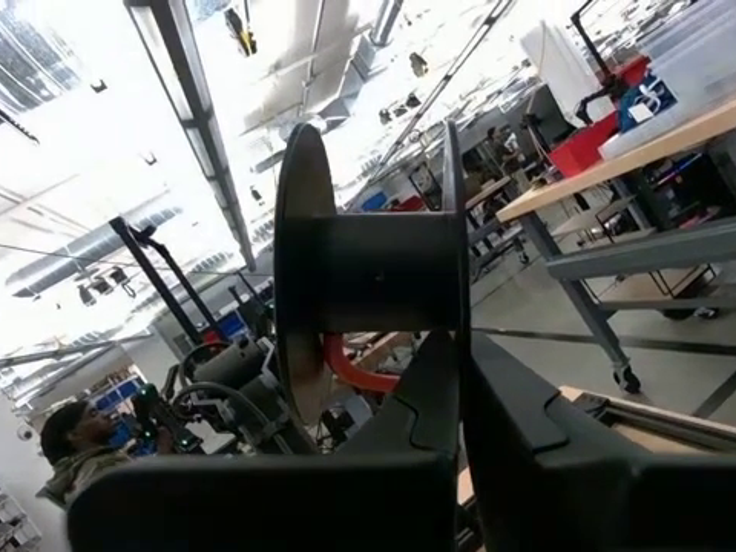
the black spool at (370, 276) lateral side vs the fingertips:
left
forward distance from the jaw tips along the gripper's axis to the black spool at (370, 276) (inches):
0.6
